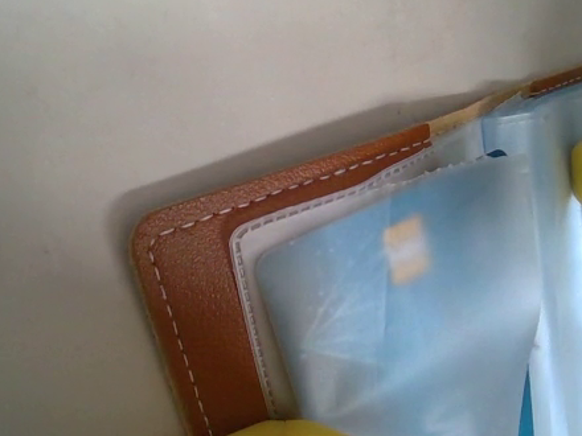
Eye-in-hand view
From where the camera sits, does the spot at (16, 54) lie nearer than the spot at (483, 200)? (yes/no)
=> Yes
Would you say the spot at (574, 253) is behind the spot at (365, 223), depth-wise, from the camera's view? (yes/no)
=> Yes
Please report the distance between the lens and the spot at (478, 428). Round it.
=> 11 centimeters
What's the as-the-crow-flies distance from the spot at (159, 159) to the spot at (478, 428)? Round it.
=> 9 centimeters
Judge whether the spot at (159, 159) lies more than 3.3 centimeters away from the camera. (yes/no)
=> Yes
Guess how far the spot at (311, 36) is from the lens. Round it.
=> 9 centimeters
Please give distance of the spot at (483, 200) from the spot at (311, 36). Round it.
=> 5 centimeters
